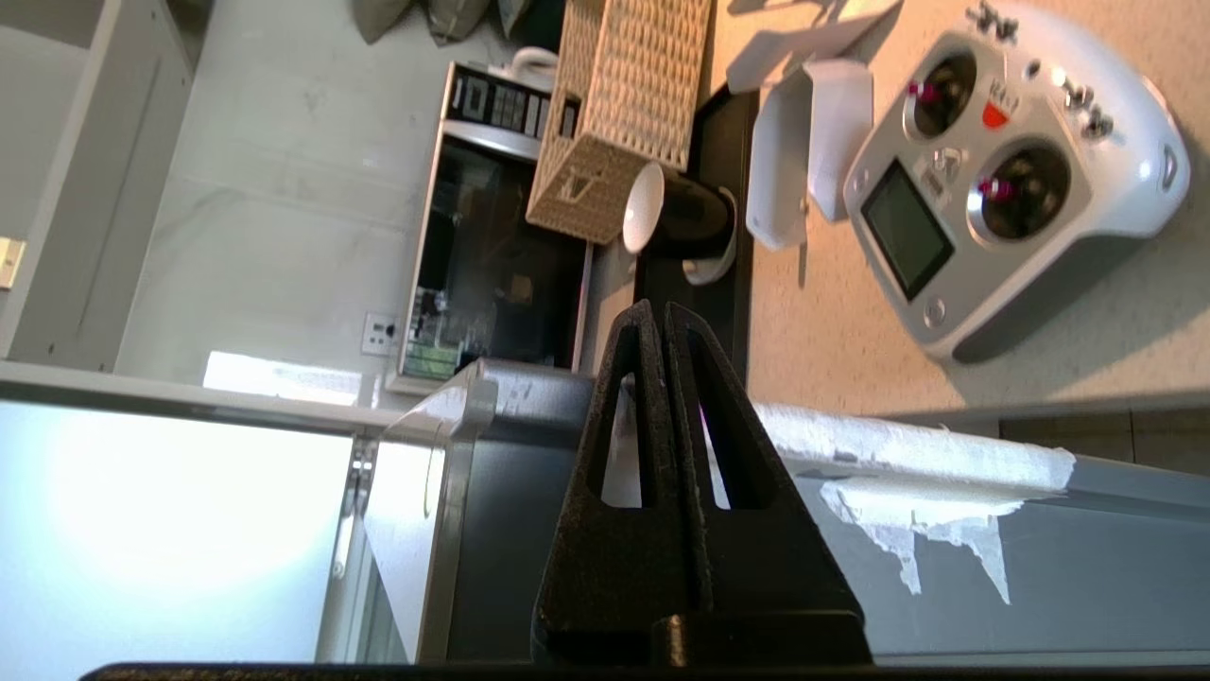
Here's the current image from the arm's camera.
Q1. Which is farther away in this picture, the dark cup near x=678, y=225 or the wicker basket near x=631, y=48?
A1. the wicker basket

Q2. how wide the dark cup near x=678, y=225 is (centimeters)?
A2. approximately 8.1 centimeters

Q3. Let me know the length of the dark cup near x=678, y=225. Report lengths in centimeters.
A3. approximately 11.4 centimeters

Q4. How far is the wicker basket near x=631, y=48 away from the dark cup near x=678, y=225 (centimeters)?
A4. approximately 25.9 centimeters

